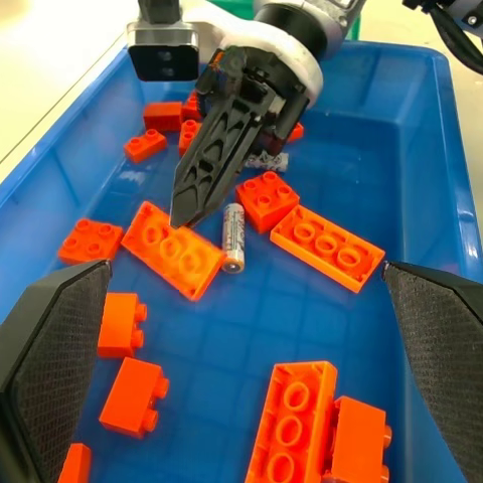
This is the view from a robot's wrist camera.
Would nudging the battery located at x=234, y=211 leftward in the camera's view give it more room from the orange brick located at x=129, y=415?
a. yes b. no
b. no
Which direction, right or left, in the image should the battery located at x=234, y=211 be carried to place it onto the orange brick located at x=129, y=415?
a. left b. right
a. left
